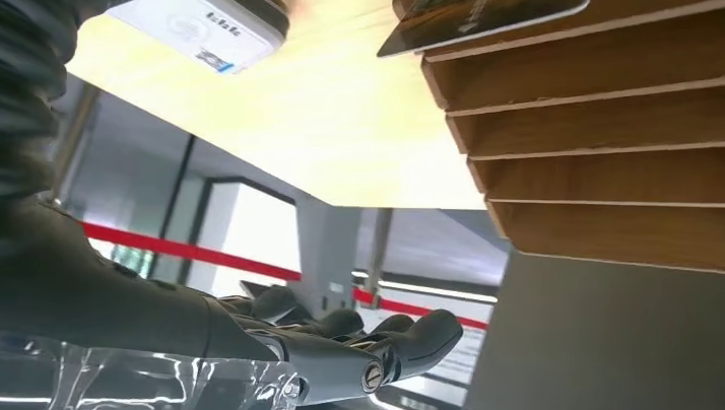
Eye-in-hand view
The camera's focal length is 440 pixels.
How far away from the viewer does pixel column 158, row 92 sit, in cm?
It's about 46.1 cm away.
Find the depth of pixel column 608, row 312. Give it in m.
Around 0.279 m.
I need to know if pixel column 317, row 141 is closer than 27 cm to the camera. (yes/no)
no
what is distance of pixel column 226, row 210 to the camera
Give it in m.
Roughly 3.289 m from the viewpoint.
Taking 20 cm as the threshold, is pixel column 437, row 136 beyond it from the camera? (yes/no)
yes
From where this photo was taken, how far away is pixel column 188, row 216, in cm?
Roughly 335.6 cm.
